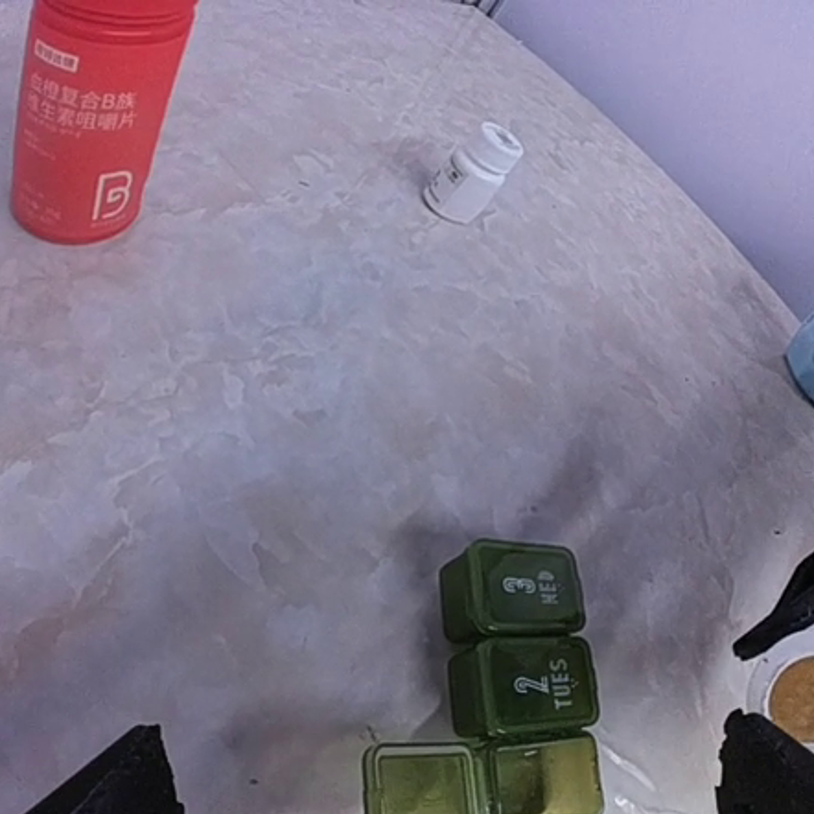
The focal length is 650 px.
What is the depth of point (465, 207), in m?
0.312
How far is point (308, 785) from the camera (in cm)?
15.4
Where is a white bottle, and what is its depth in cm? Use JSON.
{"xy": [466, 183], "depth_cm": 30.0}
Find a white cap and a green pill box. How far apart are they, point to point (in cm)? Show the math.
White cap: at (496, 148), depth: about 28.6 cm
Green pill box: at (500, 588), depth: about 18.3 cm
Offset across the image: about 18.1 cm
Depth offset = 28.6 - 18.3 = 10.3 cm
Distance = sqrt(offset across the image^2 + depth offset^2) = sqrt(18.1^2 + 10.3^2) = 20.8 cm
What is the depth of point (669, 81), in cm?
57.7
